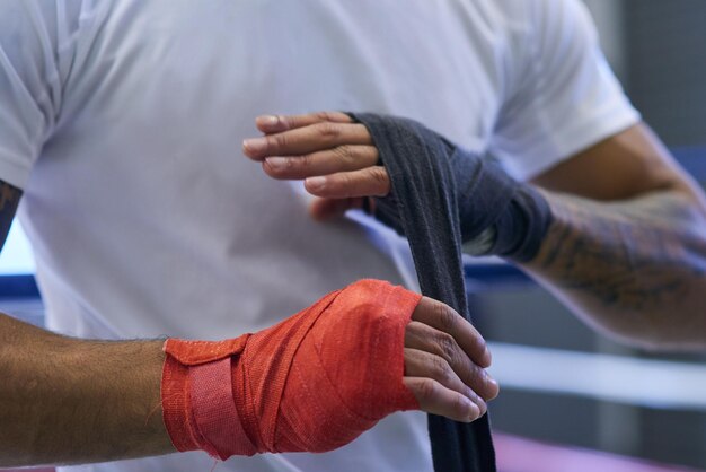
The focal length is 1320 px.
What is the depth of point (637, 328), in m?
1.294
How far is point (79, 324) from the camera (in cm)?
110.2
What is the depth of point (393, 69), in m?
1.160
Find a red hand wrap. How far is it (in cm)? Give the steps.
Location: (292, 377)
Opposite edges: (166, 420), (403, 339)
Size in pixels = √((403 - 166)² + (420 - 339)²) = 250 px
True size ≈ 17.0 cm
Distance = focal length · true size / size in pixels = 1320 · 17.0 / 250 = 89.8 cm
